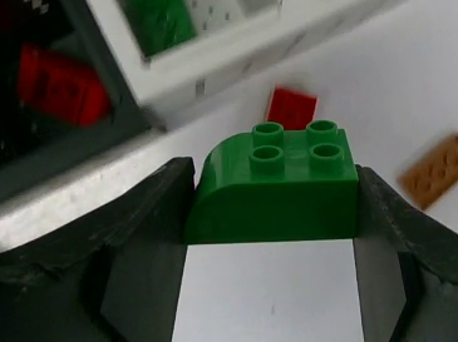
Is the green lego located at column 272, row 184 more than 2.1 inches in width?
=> No
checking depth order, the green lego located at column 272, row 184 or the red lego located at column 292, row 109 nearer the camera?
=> The green lego
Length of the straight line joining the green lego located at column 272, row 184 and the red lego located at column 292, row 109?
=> 22.5 centimeters
